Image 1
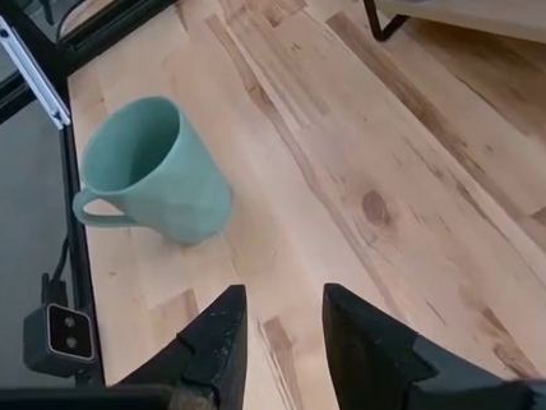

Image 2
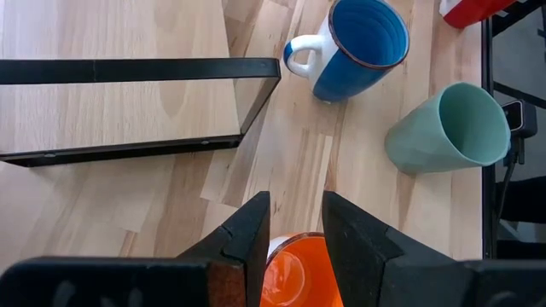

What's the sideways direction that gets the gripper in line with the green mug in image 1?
Left

